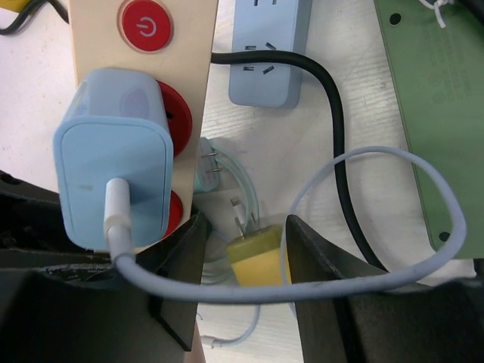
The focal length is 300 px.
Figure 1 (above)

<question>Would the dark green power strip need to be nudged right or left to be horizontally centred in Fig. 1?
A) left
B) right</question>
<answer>A</answer>
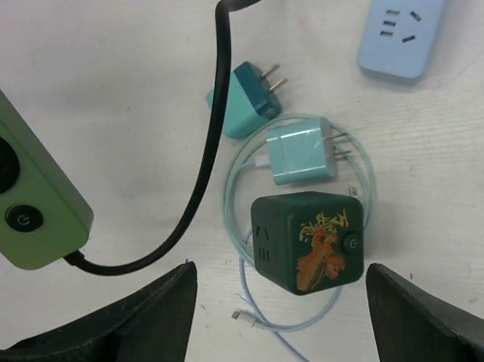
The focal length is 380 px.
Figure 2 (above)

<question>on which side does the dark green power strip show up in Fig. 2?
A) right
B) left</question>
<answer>B</answer>
